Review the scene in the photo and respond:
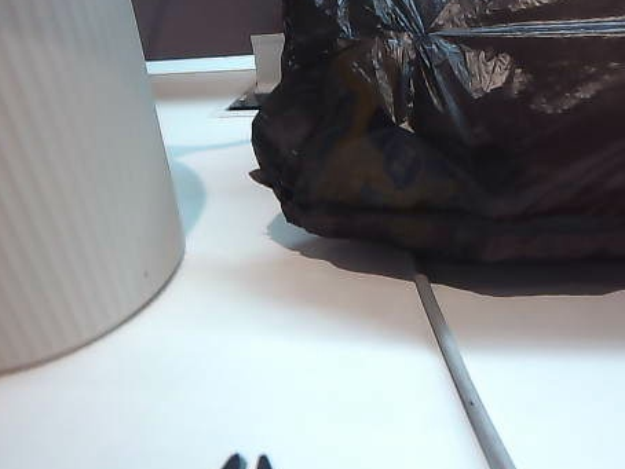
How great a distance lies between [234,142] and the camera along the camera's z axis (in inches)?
23.34

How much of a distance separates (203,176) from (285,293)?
0.20 metres

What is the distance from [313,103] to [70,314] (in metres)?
0.18

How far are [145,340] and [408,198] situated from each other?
168mm

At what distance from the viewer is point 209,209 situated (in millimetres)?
482

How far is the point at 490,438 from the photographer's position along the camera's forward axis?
0.871 ft

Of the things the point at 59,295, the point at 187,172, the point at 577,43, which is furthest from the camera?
the point at 187,172

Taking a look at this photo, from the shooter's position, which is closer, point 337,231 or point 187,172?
point 337,231

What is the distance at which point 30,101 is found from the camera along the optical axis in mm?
288

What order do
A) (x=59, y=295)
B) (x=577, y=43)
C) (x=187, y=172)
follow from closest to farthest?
1. (x=577, y=43)
2. (x=59, y=295)
3. (x=187, y=172)

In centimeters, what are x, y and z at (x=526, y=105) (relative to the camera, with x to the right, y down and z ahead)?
(10.0, -6.0, 29.2)

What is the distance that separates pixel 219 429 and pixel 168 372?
54 millimetres

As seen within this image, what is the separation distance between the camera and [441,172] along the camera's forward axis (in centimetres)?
31.2

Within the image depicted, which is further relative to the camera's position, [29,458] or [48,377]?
[48,377]

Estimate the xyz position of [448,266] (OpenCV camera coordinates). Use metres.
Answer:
(0.080, 0.019, 0.374)

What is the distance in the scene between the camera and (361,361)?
0.32m

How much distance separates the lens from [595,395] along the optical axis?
276mm

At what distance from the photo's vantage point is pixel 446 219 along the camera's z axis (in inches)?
12.98

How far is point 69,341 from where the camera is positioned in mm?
353

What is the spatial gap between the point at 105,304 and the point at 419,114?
0.20 meters

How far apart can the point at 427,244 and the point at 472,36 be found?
113 millimetres

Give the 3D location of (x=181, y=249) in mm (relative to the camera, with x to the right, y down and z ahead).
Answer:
(-89, 10, 422)

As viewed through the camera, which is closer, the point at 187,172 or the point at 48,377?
the point at 48,377
